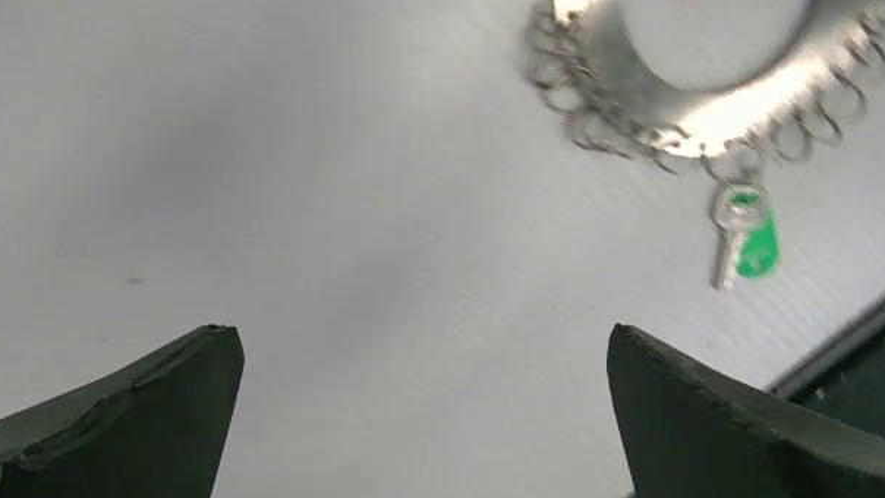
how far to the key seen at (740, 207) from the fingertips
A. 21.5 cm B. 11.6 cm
A.
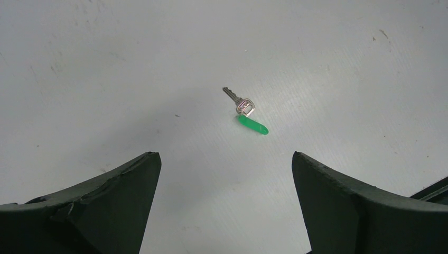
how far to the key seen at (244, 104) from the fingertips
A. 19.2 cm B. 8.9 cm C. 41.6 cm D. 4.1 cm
A.
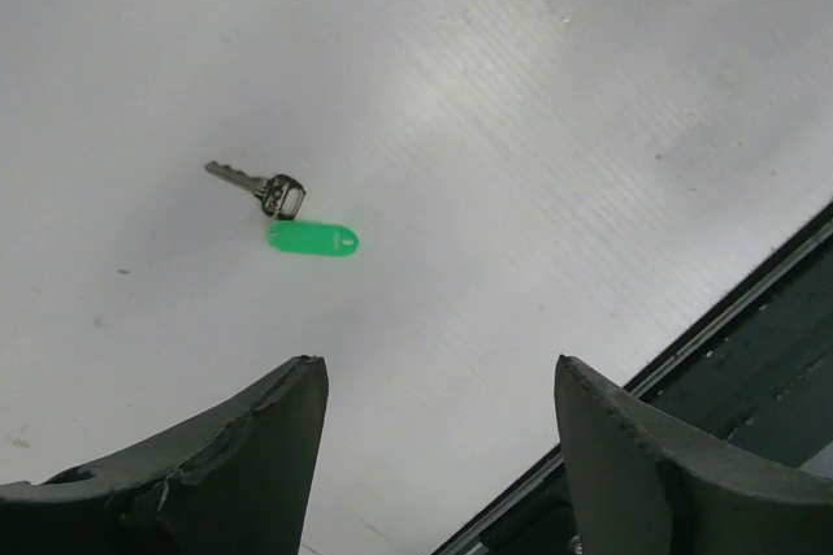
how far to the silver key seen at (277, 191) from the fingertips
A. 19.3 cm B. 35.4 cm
A.
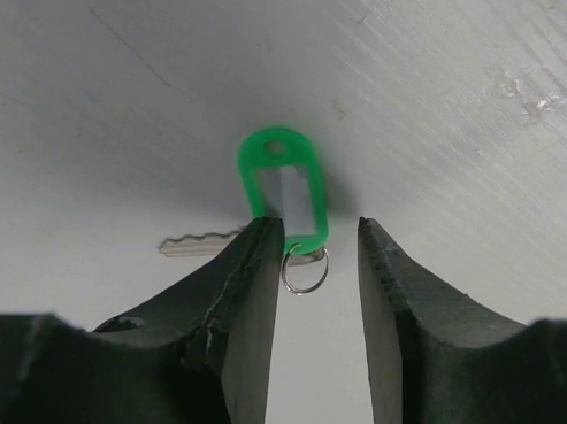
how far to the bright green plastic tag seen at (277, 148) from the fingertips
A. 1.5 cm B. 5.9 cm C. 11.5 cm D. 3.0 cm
D.
